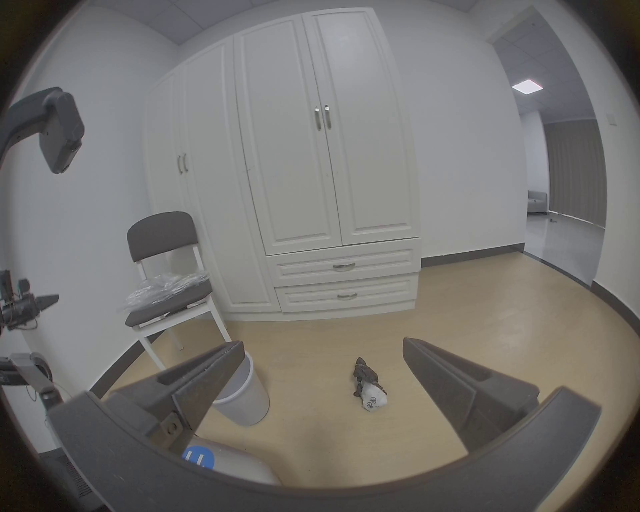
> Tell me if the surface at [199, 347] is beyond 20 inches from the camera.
yes
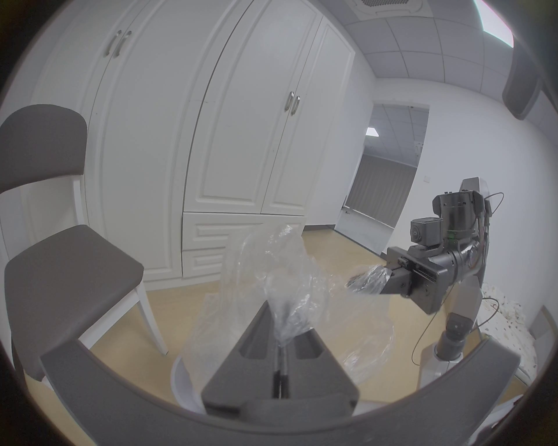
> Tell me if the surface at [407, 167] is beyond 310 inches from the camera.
no
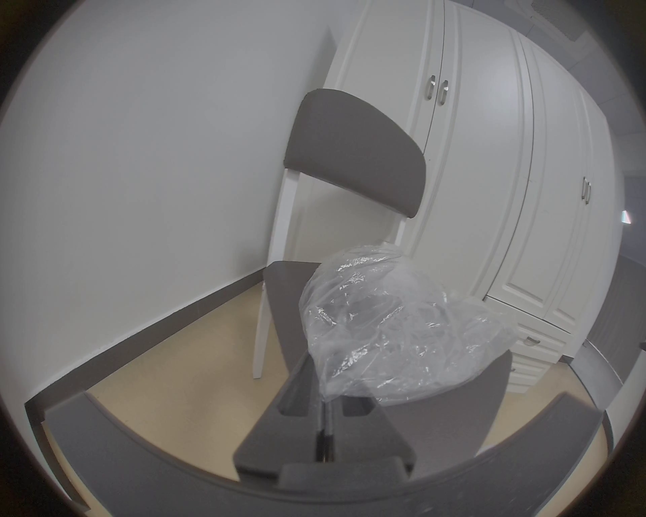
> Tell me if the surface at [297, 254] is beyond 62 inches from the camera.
no
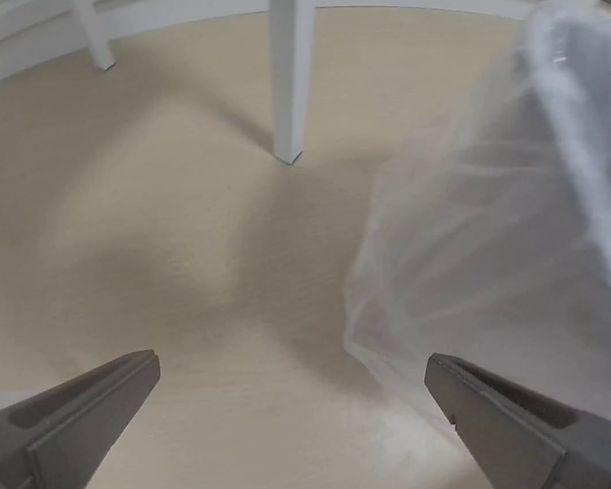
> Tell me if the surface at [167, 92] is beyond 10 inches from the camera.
yes
